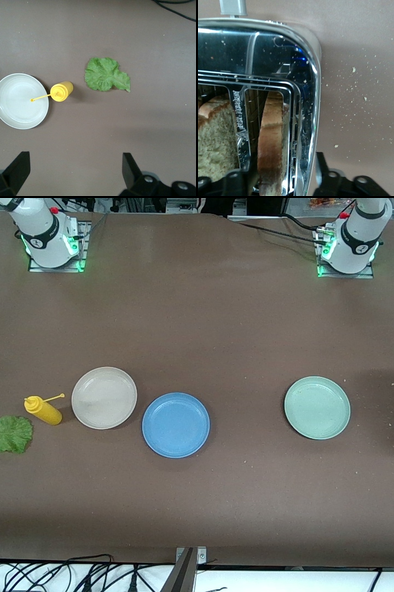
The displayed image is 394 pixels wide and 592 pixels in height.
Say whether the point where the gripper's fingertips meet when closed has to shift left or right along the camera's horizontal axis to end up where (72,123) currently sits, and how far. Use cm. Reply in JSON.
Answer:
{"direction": "left", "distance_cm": 7.4}

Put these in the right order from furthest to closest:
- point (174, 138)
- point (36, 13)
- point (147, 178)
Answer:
1. point (174, 138)
2. point (36, 13)
3. point (147, 178)

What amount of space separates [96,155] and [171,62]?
1.394ft

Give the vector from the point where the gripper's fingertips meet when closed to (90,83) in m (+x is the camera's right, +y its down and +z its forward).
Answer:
(-0.007, -0.109, 0.380)

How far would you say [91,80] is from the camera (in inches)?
21.26

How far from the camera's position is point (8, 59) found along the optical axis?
531 mm

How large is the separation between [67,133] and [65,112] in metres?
0.083

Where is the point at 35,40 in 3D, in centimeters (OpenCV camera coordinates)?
(-21.2, -19.5, 52.3)

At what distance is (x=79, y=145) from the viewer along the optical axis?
58.7 cm

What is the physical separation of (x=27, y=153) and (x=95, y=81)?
0.415 metres

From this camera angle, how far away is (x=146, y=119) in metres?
0.576

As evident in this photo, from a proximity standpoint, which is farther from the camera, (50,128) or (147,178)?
(50,128)

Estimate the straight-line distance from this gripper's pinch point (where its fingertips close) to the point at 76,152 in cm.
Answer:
45.7

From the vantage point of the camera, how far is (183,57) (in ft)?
1.782

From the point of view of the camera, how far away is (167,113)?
1.881ft

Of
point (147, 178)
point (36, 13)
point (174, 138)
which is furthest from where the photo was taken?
point (174, 138)

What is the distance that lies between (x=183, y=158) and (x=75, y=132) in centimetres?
41.1

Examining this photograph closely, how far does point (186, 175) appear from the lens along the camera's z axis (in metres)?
0.613

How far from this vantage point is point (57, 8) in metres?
0.508

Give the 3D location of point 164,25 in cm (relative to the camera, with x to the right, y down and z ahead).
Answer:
(21.5, -23.7, 52.5)

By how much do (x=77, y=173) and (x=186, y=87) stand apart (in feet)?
1.662

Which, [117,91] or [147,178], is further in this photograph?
[117,91]

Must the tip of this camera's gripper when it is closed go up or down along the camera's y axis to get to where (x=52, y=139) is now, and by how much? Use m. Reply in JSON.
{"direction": "down", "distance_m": 0.093}

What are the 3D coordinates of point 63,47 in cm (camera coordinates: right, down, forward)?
(-11.6, -17.2, 52.9)

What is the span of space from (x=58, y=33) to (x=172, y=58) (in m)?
0.391

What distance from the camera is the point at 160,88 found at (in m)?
0.558

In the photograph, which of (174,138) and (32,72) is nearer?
(32,72)
